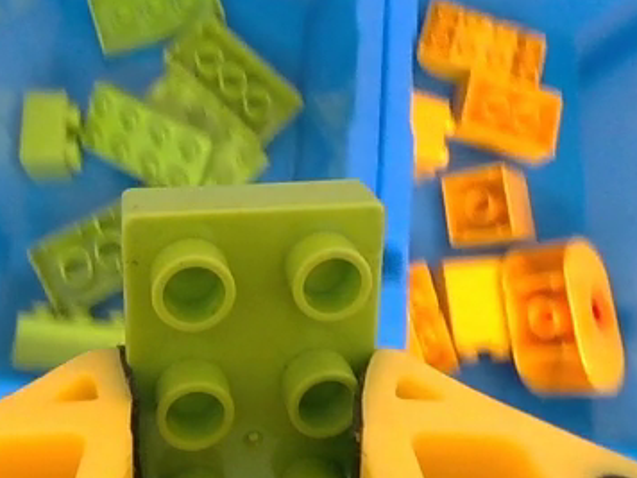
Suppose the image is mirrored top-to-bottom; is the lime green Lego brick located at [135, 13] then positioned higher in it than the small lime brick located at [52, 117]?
no

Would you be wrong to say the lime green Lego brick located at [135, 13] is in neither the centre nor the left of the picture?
yes

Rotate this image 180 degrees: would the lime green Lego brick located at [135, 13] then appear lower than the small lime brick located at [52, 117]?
yes

